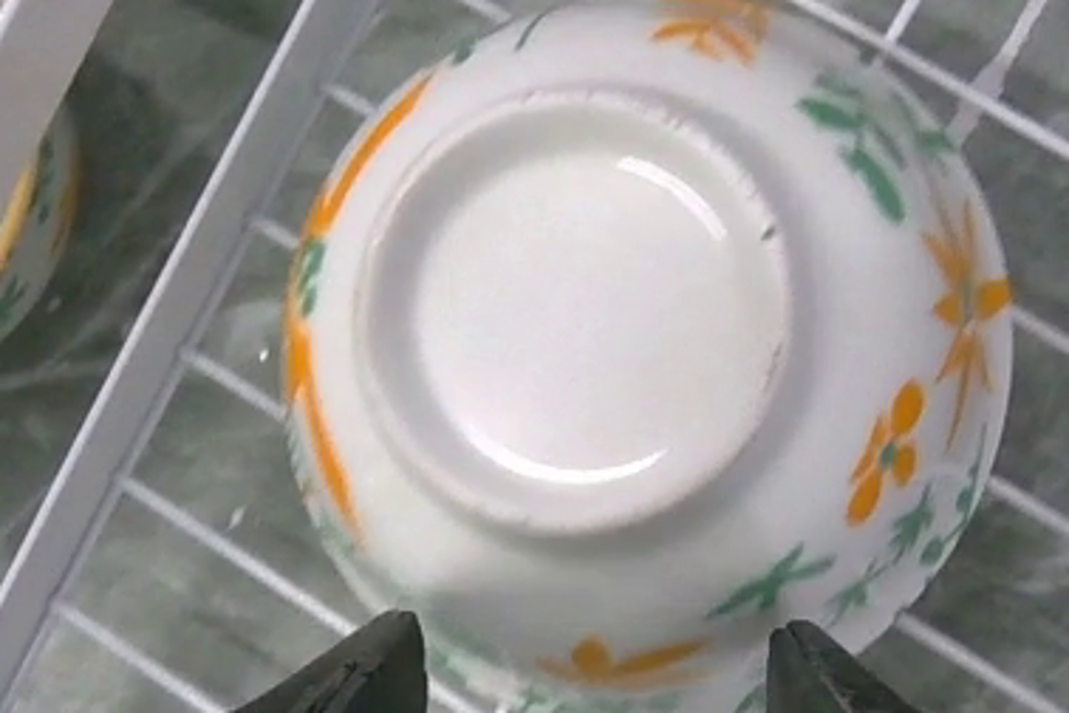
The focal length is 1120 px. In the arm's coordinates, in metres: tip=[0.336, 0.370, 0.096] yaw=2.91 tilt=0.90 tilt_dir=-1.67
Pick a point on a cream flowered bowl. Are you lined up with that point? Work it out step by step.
Cream flowered bowl: pixel (651, 321)
Going straight down, the gripper lands at: (614, 629)
Offset right in the image: about 0.007 m
Offset up in the image: about 0.039 m
Image right, in the arm's axes = (cos(yaw), sin(yaw)) = (cos(2.91), sin(2.91)) = (-0.973, 0.230)
Image up, in the arm's axes = (-sin(yaw), cos(yaw)) = (-0.230, -0.973)
Move = offset right * image right + offset up * image up = 0.007 * (-0.973, 0.230) + 0.039 * (-0.230, -0.973) = (-0.016, -0.036) m
Goal = tip + move = (0.336, 0.370) + (-0.016, -0.036) = (0.320, 0.334) m
Length of the move = sqrt((-0.016)^2 + (-0.036)^2) = 0.039 m
Lined up (within 0.02 m)? 0.039 >= 0.02, so no
